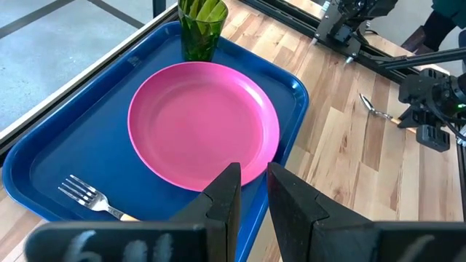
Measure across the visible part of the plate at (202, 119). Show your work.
Physical size ~ 24.9 cm
Opposite edges: (130, 136), (276, 114)
Size in pixels = sqrt((276 - 130)**2 + (136 - 114)**2) = 148 px
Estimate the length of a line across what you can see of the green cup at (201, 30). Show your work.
Physical size ~ 7.1 cm
Opposite edges: (182, 30), (220, 30)
Size in pixels = 220 - 182 = 38 px
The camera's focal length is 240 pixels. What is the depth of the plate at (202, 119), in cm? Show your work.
Depth = focal length * physical size / size in pixels = 240 * 24.9 / 148 = 40.4 cm
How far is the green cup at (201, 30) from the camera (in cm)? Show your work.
Depth = focal length * physical size / size in pixels = 240 * 7.1 / 38 = 44.8 cm
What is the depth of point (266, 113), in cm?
44.0
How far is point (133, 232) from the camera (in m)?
0.04
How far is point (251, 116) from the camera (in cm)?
45.0
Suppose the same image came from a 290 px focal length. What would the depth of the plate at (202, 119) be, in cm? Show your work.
Depth = focal length * physical size / size in pixels = 290 * 24.9 / 148 = 48.8 cm
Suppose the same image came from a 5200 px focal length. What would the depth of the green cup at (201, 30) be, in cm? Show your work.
Depth = focal length * physical size / size in pixels = 5200 * 7.1 / 38 = 971.6 cm
